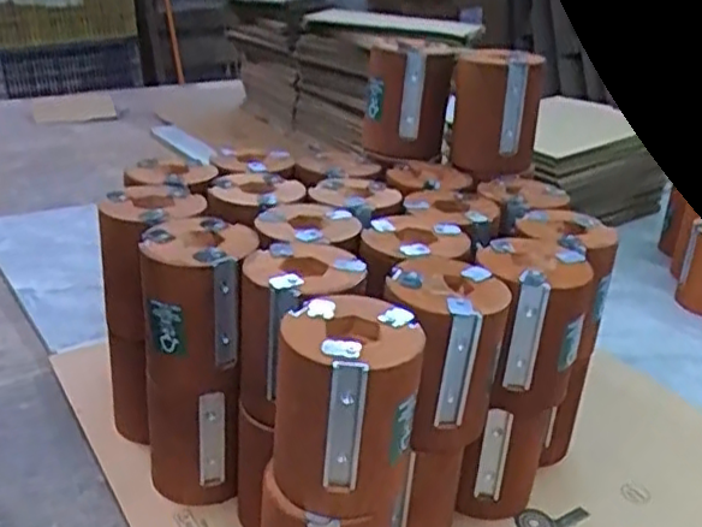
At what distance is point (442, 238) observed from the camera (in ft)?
1.817

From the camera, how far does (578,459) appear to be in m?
0.635

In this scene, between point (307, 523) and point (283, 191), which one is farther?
point (283, 191)

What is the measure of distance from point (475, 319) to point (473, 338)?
1.3 centimetres

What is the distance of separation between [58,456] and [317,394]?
1.117 ft

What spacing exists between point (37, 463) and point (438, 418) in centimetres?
35.6

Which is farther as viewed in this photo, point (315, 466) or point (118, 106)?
point (118, 106)

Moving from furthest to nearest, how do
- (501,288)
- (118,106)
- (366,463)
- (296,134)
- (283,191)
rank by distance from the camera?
1. (118,106)
2. (296,134)
3. (283,191)
4. (501,288)
5. (366,463)

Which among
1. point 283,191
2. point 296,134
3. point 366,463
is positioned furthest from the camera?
point 296,134

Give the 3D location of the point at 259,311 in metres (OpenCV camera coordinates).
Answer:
(-0.059, 0.031, 0.477)

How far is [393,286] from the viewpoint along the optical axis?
473 mm

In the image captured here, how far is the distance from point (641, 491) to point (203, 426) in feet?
1.182

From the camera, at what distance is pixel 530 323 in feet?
1.634

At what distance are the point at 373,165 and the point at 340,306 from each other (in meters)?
0.325

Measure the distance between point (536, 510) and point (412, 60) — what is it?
0.419 m

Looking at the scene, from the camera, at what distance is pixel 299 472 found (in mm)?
414

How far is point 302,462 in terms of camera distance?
0.412 meters

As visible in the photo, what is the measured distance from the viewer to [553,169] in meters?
0.998

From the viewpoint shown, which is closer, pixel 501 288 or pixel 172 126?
pixel 501 288

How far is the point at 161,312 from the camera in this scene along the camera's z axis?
49.0 cm

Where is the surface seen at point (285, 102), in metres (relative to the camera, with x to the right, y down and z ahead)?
(-0.150, -0.368, 1.692)

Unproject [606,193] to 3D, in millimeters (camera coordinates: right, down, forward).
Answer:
(381, -105, 1100)

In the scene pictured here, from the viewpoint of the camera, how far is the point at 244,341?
49.9cm
